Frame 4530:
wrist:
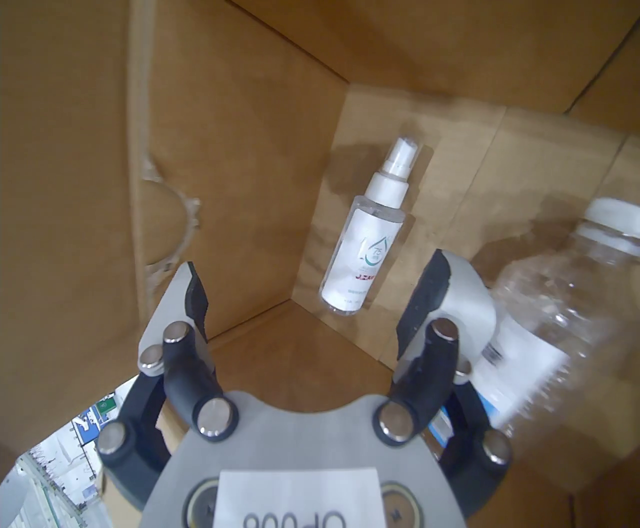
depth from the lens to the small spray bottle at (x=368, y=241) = 6 inches.
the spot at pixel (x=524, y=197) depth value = 5 inches.
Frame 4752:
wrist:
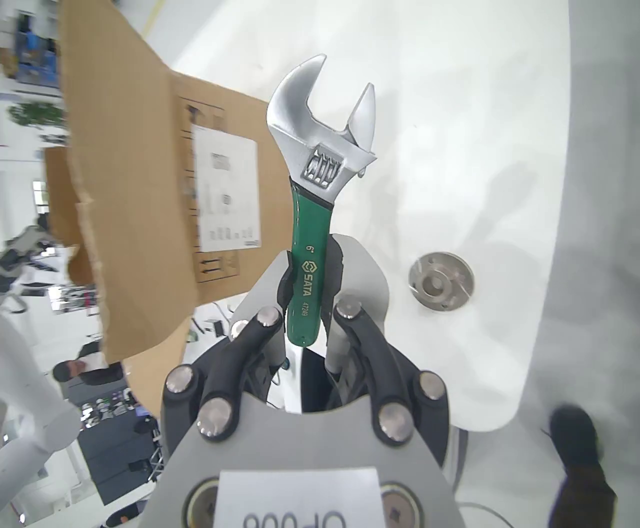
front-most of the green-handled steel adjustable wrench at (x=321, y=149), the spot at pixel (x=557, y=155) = The green-handled steel adjustable wrench at (x=321, y=149).
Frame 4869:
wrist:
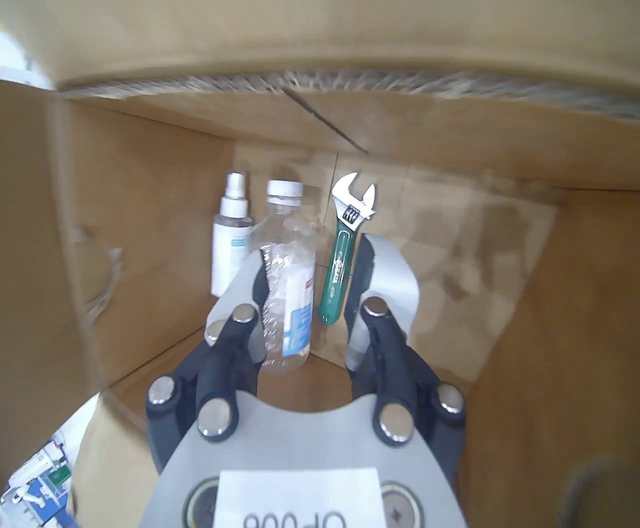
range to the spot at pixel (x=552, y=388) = 5 inches.
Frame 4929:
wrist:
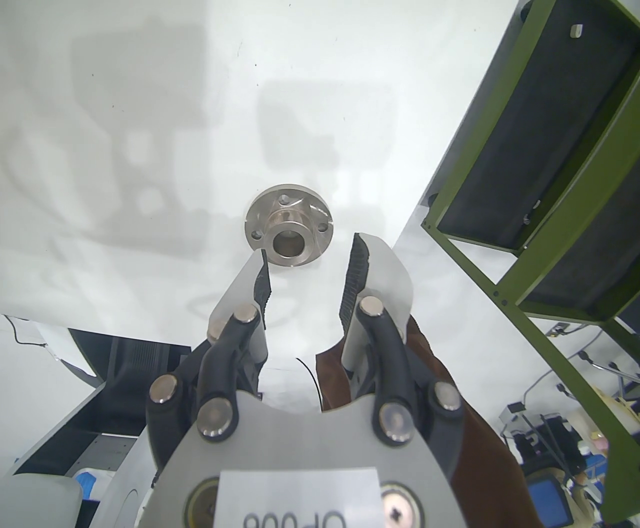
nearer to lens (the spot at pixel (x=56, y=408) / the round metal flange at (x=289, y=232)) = The round metal flange at (x=289, y=232).
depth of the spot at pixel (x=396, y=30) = 4 inches.
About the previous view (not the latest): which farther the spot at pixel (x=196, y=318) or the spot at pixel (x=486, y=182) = The spot at pixel (x=196, y=318).
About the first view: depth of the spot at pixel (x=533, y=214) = 5 inches.
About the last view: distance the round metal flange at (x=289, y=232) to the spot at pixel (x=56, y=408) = 91 inches.
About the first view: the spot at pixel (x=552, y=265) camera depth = 5 inches.
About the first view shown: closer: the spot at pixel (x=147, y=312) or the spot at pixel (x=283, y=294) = The spot at pixel (x=147, y=312).
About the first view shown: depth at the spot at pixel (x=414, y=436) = 2 inches.
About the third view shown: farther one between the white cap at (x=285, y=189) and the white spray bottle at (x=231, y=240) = The white spray bottle.
